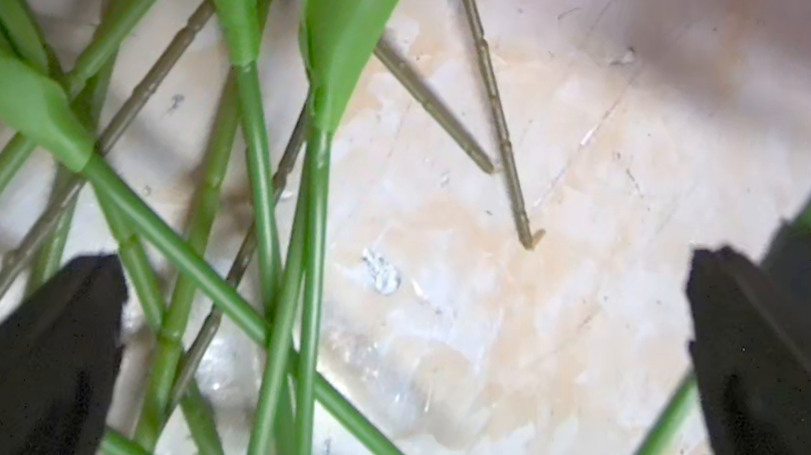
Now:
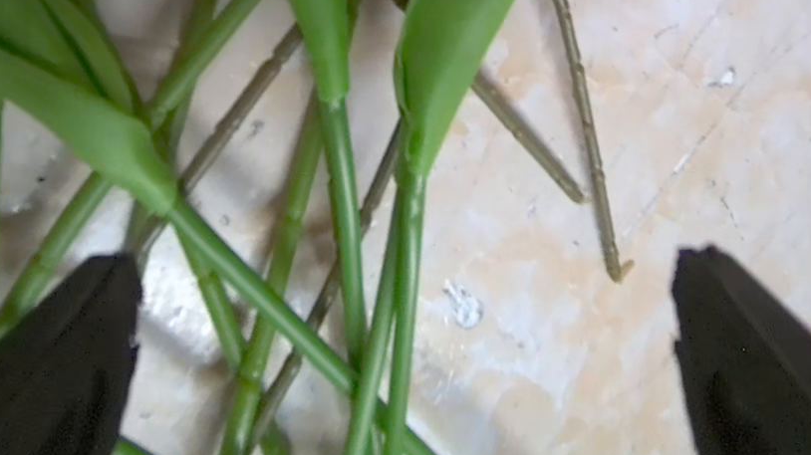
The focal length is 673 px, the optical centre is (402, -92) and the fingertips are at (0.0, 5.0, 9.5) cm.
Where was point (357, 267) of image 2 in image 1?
[270, 226]
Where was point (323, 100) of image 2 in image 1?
[236, 66]
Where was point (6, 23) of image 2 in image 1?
out of view
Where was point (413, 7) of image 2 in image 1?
out of view
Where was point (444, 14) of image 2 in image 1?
out of view
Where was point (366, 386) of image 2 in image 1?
[278, 335]
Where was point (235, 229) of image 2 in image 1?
[157, 199]
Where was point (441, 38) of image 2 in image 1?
out of view
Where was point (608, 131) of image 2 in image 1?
[515, 106]
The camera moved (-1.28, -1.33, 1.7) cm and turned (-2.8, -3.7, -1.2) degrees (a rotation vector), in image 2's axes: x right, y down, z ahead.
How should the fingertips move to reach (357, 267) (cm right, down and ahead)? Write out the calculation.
Same point in image 1: (270, 226)
Lens distortion: small
Corrected for the turn = (270, 226) rotated by (2.8, 3.7, 1.2) degrees = (311, 181)
Shift in y = 181 - 267 = -86 px
Pixels from centre = 181 - (-92) = 273 px
Depth = (focal length * move down - pixels from centre * move ahead) / shift = (673 * (-1.33) - 273 * 1.7) / (-86) = (-895.09 - 464.1) / (-86) = -1359.19 / (-86) = 15.8 cm
Right of the camera ~ -1.1 cm
Down from the camera ~ 7.9 cm
From the fingertips = (right, down, depth) - fingertips = (-1.1, 7.9, 15.8) - (0.0, 5.0, 9.5) = (-1.1, 2.9, 6.3) cm
Between the fingers? no
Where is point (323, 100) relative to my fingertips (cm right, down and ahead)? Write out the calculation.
Same point in image 1: (236, 66)
Lens distortion: small
Corrected for the turn = (236, 66) rotated by (2.8, 3.7, 1.2) degrees = (280, 27)
Shift in y = 27 - 100 = -73 px
Pixels from centre = 27 - (-92) = 119 px
Depth = (focal length * move down - pixels from centre * move ahead) / shift = (673 * (-1.33) - 119 * 1.7) / (-73) = (-895.09 - 202.3) / (-73) = -1097.39 / (-73) = 15.0 cm
Right of the camera ~ -1.8 cm
Down from the camera ~ 4.0 cm
From the fingertips = (right, down, depth) - fingertips = (-1.8, 4.0, 15.0) - (0.0, 5.0, 9.5) = (-1.8, -1.0, 5.5) cm
Between the fingers? no
